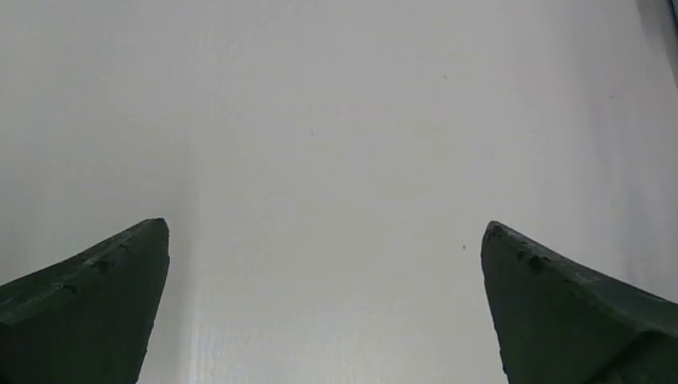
So how far away from us is the point at (156,335) in this picture?
A: 26.5 cm
B: 10.2 cm
C: 16.4 cm
D: 42.9 cm

A: 26.5 cm

ok so the point at (541,313) and the point at (191,345), which one is further away from the camera in this shot
A: the point at (541,313)
B: the point at (191,345)

B: the point at (191,345)

How far from the camera would you say the point at (134,341) is?
A: 4.5 cm
B: 7.5 cm
C: 2.7 cm
D: 12.6 cm

D: 12.6 cm

How far does the camera sit from the point at (98,360)?
A: 15.9 cm
B: 7.1 cm
C: 10.7 cm
D: 23.8 cm

C: 10.7 cm

the depth at the point at (382,265)?
A: 34.4 cm
B: 75.0 cm
C: 163.5 cm

A: 34.4 cm

